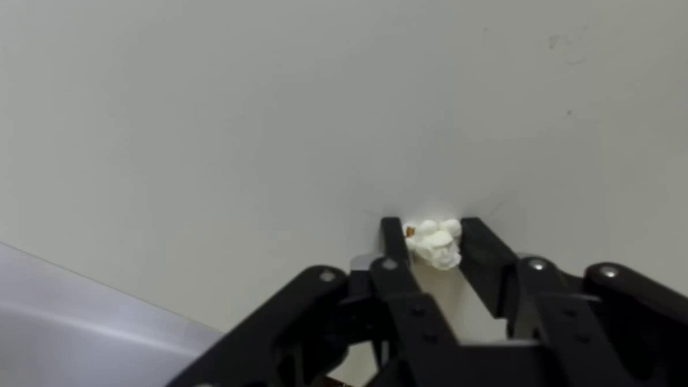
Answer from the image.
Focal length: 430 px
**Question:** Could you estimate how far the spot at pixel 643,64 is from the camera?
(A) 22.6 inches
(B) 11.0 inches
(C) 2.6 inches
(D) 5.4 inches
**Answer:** (D) 5.4 inches

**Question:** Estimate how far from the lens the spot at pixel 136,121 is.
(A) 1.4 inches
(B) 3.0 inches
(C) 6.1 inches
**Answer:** (C) 6.1 inches

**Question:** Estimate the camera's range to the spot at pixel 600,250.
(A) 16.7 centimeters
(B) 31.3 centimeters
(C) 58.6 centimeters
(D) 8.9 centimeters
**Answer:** (A) 16.7 centimeters

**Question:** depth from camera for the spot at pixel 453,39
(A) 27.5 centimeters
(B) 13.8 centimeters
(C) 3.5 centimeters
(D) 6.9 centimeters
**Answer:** (B) 13.8 centimeters

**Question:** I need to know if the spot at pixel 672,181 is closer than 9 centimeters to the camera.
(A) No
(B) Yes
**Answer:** (A) No

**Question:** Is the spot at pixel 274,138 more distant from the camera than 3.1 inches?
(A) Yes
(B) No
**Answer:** (A) Yes

